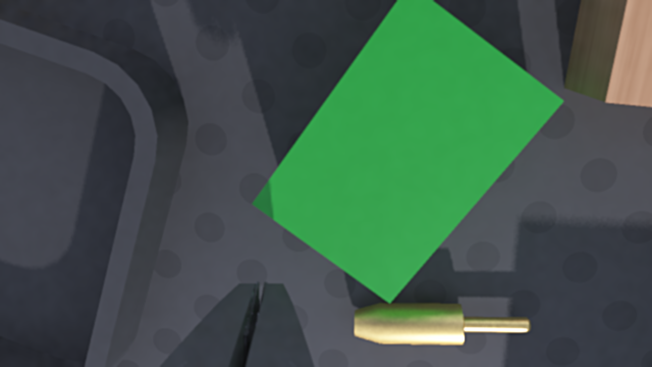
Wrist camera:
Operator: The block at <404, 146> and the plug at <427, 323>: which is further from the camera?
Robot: That's the plug.
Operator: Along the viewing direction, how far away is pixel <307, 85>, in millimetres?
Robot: I'd estimate 149 millimetres.
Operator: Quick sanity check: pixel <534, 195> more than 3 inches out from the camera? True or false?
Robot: true
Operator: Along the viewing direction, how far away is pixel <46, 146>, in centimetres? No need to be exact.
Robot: Approximately 16 centimetres.
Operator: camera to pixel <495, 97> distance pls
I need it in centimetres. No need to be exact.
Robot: Roughly 11 centimetres from the viewpoint.
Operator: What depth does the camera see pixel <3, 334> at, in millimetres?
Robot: Approximately 177 millimetres.
